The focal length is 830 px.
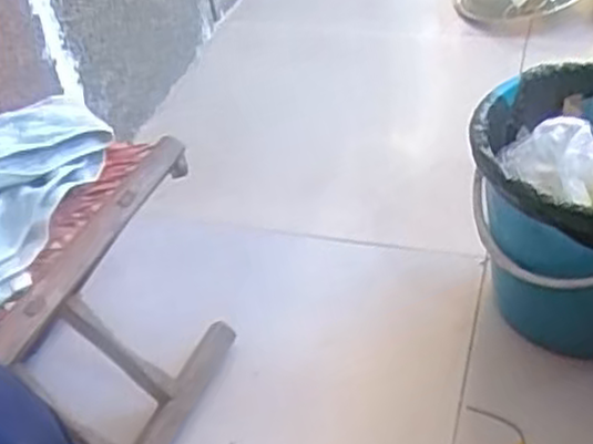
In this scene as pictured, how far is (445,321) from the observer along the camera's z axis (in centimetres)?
96.9

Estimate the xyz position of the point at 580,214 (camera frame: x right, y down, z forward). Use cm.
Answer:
(26.1, -0.7, 75.4)

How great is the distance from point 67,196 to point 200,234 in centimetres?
38.7

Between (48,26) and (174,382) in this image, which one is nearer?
(174,382)

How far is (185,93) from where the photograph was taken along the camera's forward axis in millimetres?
1391

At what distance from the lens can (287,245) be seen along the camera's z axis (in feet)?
3.746

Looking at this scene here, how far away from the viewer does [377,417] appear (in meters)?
0.913

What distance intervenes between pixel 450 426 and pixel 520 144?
0.311 metres

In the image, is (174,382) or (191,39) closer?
(174,382)

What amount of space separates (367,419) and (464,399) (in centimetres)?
10.9

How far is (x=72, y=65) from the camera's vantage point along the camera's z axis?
3.818 ft

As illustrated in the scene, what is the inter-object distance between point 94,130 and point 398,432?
0.447 metres

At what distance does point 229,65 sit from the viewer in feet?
4.893

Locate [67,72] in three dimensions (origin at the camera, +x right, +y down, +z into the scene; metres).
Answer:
(-0.318, -0.208, 1.166)

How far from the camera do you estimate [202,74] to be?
144.0 centimetres

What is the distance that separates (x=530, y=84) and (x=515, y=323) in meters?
0.269

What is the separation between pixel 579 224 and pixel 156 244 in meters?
0.574

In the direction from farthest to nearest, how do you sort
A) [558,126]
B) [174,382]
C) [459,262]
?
[459,262] > [174,382] > [558,126]

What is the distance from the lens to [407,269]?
3.469 feet

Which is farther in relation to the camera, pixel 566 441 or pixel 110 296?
pixel 110 296

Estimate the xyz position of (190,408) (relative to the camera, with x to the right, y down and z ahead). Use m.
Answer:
(-0.116, 0.203, 0.918)

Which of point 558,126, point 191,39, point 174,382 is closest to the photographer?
point 558,126

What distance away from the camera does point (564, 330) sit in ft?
2.951
